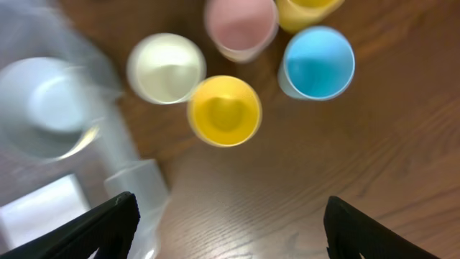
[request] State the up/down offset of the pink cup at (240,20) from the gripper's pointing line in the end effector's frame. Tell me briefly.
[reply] It's 7.4 centimeters up.
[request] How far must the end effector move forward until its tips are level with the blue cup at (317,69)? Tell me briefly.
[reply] Approx. 24.9 centimeters.
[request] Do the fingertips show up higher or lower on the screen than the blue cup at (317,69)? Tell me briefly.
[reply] In the camera image, the fingertips appear lower than the blue cup at (317,69).
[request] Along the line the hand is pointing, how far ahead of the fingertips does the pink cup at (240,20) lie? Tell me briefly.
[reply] Still 28.1 centimeters.
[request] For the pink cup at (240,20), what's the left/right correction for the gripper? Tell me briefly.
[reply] 1.5 centimeters to the right or so.
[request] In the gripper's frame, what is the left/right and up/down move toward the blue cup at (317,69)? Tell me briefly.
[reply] 11.9 centimeters to the right and 1.3 centimeters up.
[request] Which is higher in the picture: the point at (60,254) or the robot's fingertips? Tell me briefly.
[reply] In the picture, the robot's fingertips appear higher than the point at (60,254).
